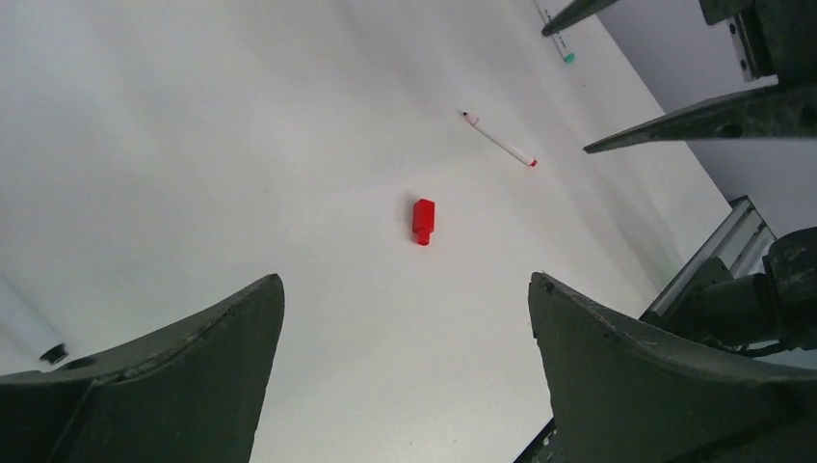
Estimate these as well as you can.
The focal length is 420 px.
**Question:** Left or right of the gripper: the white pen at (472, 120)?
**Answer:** right

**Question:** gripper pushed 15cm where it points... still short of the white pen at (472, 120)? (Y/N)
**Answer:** Y.

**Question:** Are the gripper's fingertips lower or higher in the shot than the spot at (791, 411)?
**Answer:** Higher.

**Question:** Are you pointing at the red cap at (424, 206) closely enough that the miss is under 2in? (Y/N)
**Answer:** N.

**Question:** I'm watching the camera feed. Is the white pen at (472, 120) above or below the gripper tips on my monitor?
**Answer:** Above.

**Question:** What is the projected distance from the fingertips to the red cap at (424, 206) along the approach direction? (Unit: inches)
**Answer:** 5.0

